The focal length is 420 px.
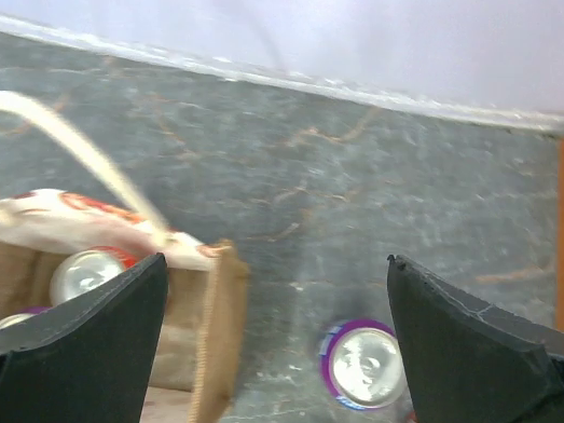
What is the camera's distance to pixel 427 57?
1.284 feet

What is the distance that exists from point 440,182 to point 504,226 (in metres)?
0.078

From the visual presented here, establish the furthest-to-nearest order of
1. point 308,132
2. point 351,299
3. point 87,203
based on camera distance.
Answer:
point 308,132
point 351,299
point 87,203

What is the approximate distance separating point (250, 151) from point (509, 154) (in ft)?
0.912

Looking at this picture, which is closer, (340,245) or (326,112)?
(340,245)

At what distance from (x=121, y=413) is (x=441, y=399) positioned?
0.081 meters

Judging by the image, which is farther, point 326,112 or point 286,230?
point 326,112

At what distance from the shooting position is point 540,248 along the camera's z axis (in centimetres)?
42.7

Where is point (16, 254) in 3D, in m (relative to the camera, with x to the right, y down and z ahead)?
(-0.235, 0.038, 0.369)

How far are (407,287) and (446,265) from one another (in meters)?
0.324

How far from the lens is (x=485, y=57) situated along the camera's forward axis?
37.9cm

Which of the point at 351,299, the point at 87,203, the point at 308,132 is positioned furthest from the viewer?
the point at 308,132

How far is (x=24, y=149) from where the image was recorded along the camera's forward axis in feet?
1.473

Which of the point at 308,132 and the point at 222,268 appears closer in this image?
the point at 222,268

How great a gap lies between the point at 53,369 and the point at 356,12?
35.6cm

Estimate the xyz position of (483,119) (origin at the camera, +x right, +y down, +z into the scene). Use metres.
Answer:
(0.218, -0.100, 0.456)

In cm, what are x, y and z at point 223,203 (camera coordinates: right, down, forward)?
(-6.0, -0.8, 43.7)

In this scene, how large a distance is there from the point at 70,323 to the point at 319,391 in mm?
350

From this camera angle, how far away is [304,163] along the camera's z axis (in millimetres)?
447

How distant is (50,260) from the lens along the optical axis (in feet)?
1.372

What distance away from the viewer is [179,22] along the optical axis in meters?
0.409

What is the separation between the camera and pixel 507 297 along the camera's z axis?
416 mm

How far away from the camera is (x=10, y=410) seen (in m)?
0.063
